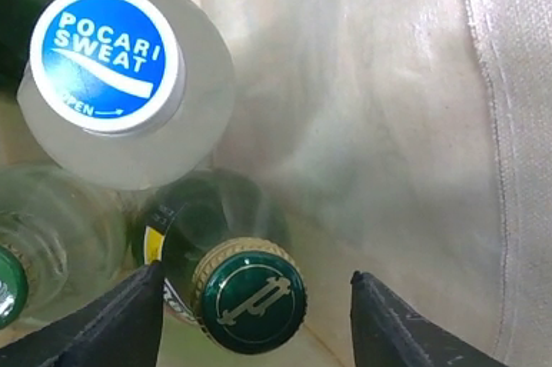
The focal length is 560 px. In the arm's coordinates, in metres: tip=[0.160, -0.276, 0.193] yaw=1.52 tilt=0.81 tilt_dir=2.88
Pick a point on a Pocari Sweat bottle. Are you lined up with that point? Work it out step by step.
Pocari Sweat bottle: at (127, 86)
Where the gripper would land if lowered vertically: (257, 281)
Gap right in the picture ≈ -0.031 m
Gap up in the picture ≈ 0.047 m
Picture right, in the arm's axes = (cos(yaw), sin(yaw)) = (cos(1.52), sin(1.52)) = (0.051, 0.999)
Picture up, in the arm's axes = (-sin(yaw), cos(yaw)) = (-0.999, 0.051)
Move = gap right × picture right + gap up × picture up = -0.031 × (0.051, 0.999) + 0.047 × (-0.999, 0.051) = (-0.049, -0.029) m
Target = tip + move = (0.160, -0.276) + (-0.049, -0.029) = (0.111, -0.305) m
Distance to move = √((-0.049)² + (-0.029)²) = 0.057 m
Lined up (within 0.02 m)? 0.057 ≥ 0.02, so no
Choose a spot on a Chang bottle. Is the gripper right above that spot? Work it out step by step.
Chang bottle: at (226, 282)
Where the gripper would land if lowered vertically: (257, 281)
Gap right in the picture ≈ -0.010 m
Gap up in the picture ≈ 0.003 m
Picture right, in the arm's axes = (cos(yaw), sin(yaw)) = (cos(1.52), sin(1.52)) = (0.051, 0.999)
Picture up, in the arm's axes = (-sin(yaw), cos(yaw)) = (-0.999, 0.051)
Move = gap right × picture right + gap up × picture up = -0.010 × (0.051, 0.999) + 0.003 × (-0.999, 0.051) = (-0.004, -0.010) m
Target = tip + move = (0.160, -0.276) + (-0.004, -0.010) = (0.156, -0.286) m
Distance to move = √((-0.004)² + (-0.010)²) = 0.011 m
Lined up (within 0.02 m)? 0.011 < 0.02, so yes
